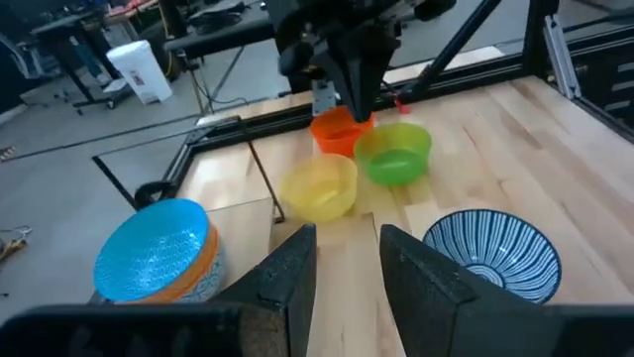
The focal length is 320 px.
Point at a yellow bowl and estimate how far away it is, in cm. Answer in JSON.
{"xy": [319, 188], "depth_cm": 53.0}
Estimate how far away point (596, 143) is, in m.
0.458
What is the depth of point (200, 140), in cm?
74.0
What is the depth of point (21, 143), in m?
3.920
